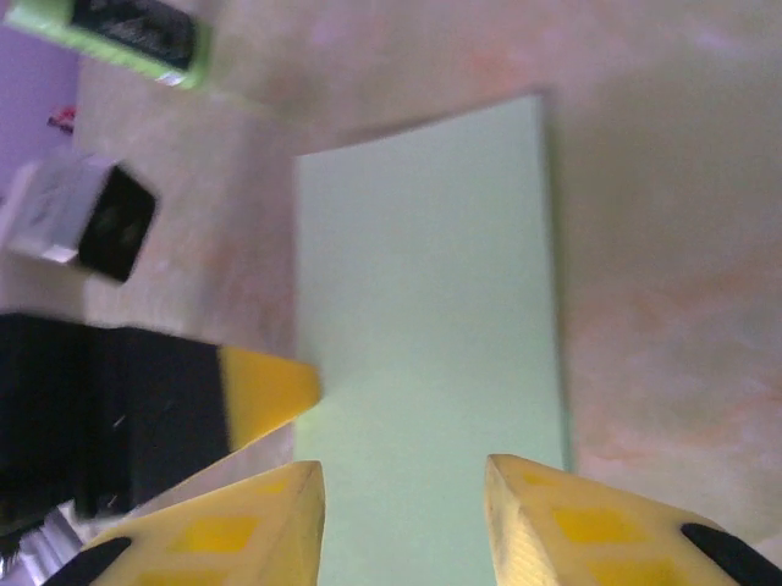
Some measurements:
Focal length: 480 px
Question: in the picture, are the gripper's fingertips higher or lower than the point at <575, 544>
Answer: The gripper's fingertips are higher in the picture.

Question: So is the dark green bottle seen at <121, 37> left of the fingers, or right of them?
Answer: left

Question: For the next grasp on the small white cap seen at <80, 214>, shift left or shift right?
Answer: The small white cap seen at <80, 214>? left.

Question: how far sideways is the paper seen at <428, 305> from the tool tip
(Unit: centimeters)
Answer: Probably 1.2 centimeters right.

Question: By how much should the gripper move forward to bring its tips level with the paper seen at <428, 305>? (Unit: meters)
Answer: Around 0.101 meters forward.

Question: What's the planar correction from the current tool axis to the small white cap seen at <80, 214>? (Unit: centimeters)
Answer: Go 11.4 centimeters left and 2.8 centimeters up.

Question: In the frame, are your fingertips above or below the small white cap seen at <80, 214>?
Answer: The fingertips appear below the small white cap seen at <80, 214> in the frame.

